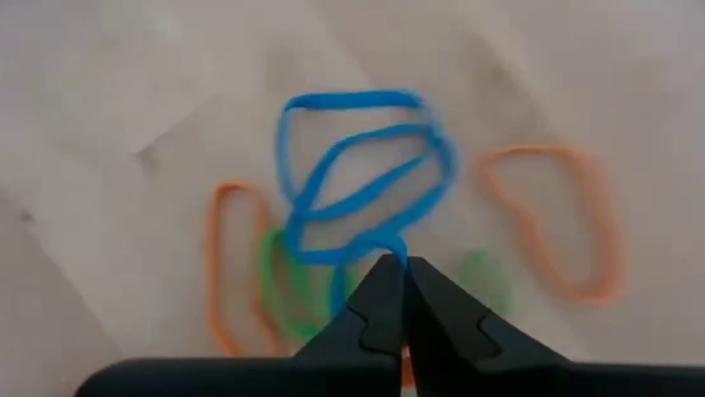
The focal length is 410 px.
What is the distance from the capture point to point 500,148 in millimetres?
166

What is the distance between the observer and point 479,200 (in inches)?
6.49

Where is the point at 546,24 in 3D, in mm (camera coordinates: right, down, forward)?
(81, -73, 170)

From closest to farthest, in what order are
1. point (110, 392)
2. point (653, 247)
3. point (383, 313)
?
point (110, 392)
point (383, 313)
point (653, 247)

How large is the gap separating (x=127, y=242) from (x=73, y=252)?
22 millimetres

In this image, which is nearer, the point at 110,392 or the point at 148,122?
the point at 110,392

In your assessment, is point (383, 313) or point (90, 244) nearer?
point (383, 313)

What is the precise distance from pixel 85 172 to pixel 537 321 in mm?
189

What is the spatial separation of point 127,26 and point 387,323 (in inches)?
6.72

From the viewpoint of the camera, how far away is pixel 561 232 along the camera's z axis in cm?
16.3

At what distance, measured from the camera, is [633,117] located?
0.166m

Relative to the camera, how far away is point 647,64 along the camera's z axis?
16.8 centimetres

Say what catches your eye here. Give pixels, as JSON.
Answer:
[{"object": "blue band", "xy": [365, 172]}]

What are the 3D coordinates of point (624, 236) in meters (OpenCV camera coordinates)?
(0.110, 0.015, 0.162)

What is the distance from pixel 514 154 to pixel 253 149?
0.105 metres

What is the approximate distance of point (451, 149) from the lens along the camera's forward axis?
0.167m

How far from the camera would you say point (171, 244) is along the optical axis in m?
0.166

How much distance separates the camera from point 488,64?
16.9 centimetres
